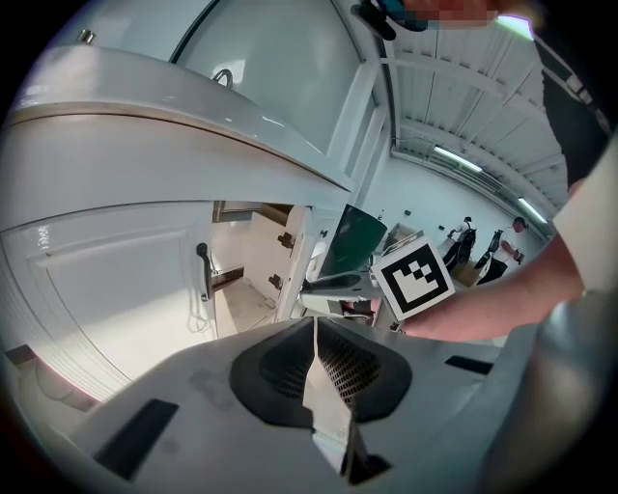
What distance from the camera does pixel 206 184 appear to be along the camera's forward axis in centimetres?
16.0

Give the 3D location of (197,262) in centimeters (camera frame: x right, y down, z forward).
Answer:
(-17.8, 2.6, 19.6)

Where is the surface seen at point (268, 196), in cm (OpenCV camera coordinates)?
(-8.1, -9.8, 26.8)

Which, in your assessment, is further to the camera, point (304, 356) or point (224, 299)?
point (224, 299)

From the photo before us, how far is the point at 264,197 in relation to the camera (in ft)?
0.847

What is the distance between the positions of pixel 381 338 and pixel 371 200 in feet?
11.533

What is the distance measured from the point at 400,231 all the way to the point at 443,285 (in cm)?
217.5

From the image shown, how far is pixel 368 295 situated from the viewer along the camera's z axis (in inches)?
6.25

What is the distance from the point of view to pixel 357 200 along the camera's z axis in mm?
2834

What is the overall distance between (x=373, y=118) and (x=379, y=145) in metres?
0.743

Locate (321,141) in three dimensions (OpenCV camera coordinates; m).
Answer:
(0.097, -0.979, 1.179)

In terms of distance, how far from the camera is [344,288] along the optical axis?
191mm

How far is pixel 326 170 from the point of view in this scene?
14.59 inches

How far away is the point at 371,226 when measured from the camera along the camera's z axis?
0.902m

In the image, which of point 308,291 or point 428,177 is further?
point 428,177

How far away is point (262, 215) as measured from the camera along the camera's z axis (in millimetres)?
511

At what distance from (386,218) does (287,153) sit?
13.605ft

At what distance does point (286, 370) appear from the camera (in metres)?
0.070

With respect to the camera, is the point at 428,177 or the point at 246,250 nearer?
the point at 246,250

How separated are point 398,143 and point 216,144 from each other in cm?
429.4

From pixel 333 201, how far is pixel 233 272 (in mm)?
597

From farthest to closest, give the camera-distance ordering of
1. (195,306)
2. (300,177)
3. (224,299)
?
(224,299) > (300,177) > (195,306)

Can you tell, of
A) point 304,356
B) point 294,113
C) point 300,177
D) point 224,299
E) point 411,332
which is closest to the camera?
point 304,356
